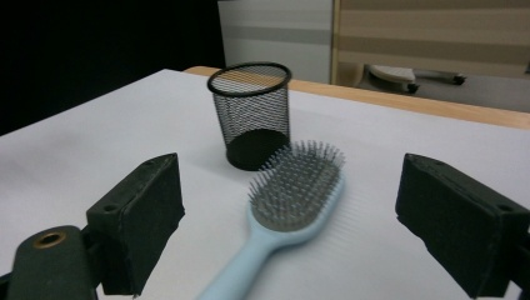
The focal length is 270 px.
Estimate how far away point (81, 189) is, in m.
0.313
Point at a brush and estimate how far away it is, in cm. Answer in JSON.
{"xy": [296, 184], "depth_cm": 25.4}
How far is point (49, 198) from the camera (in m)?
0.305
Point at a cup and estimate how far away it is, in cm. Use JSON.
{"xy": [241, 109], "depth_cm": 26.7}
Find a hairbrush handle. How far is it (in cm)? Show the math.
Location: (230, 284)
Edges: (230, 262), (253, 280)
Span in pixels = sqrt((253 - 230)**2 + (280 - 262)**2) = 29 px
True span ~ 2.1 cm
Depth = focal length * true span / span in pixels = 270 * 2.1 / 29 = 19.6 cm
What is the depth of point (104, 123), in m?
0.451
